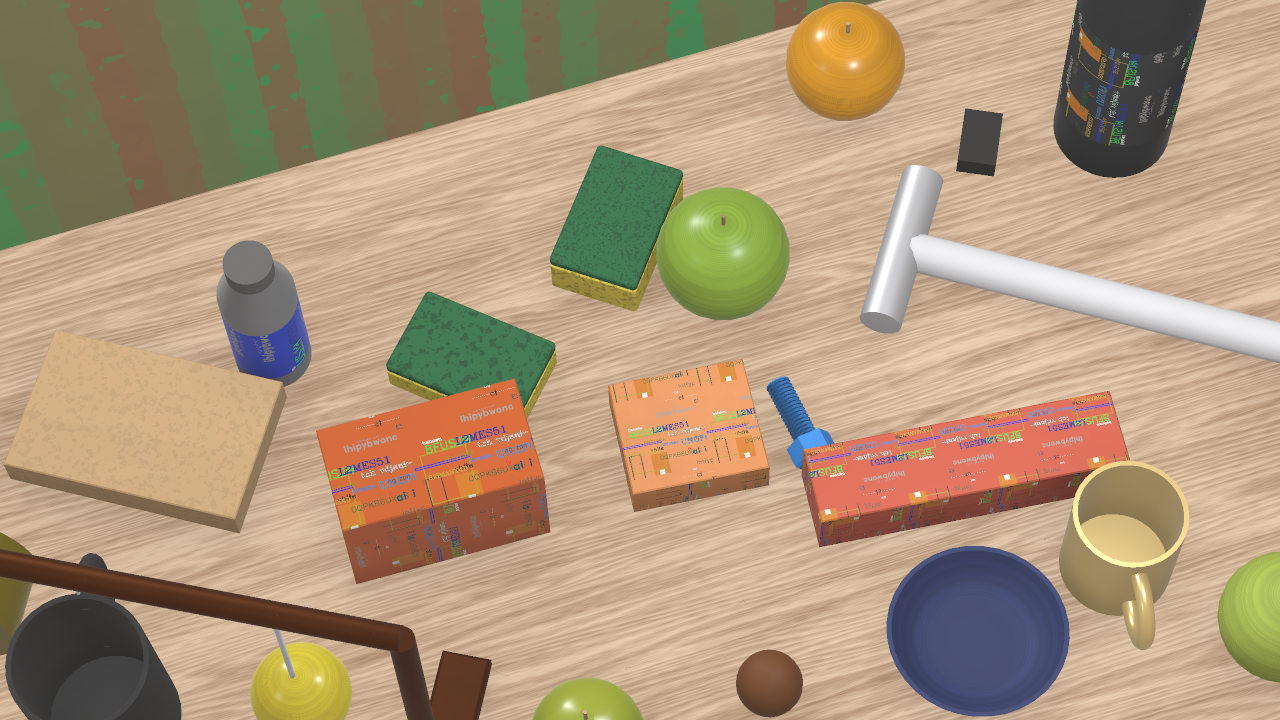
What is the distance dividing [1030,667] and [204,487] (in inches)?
20.21

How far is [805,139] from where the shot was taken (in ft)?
6.565

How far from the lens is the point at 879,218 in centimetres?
197.4

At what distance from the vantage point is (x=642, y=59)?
241.9cm

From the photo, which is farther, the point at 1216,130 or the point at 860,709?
the point at 1216,130

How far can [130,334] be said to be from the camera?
1.947 metres

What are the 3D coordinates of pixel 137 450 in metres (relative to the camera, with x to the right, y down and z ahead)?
(-0.310, 0.056, 1.885)

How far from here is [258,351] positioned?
1880 millimetres

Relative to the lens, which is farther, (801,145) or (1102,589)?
(801,145)

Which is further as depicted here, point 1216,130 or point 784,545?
point 1216,130

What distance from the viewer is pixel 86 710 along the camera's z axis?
1.725 meters

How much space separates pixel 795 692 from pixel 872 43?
429 mm

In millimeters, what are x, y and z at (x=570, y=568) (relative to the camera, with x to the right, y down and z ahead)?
(-43, 127, 1870)

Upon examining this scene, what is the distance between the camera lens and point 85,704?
5.663ft

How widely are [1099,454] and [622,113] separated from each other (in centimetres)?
39.7

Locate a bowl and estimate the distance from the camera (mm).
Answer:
(978,631), 1843 mm

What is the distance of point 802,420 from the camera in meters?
1.892

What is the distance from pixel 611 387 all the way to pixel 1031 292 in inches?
10.75
